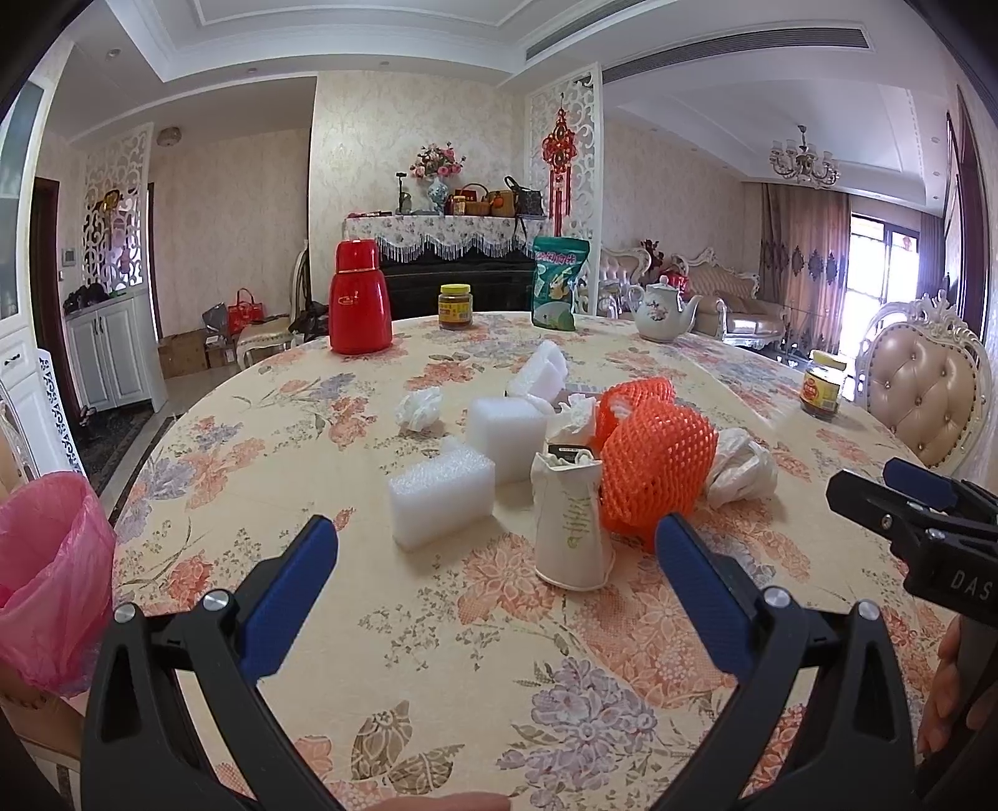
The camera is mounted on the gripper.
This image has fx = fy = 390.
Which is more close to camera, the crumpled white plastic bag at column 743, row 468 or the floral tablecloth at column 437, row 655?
the floral tablecloth
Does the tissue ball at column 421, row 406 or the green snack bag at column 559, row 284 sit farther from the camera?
the green snack bag
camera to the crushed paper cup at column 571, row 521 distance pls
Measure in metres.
0.23 metres
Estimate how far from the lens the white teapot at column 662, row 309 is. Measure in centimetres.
87 centimetres
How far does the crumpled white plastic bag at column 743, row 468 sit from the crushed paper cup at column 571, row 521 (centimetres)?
19 centimetres
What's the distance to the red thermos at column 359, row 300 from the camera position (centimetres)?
71 centimetres
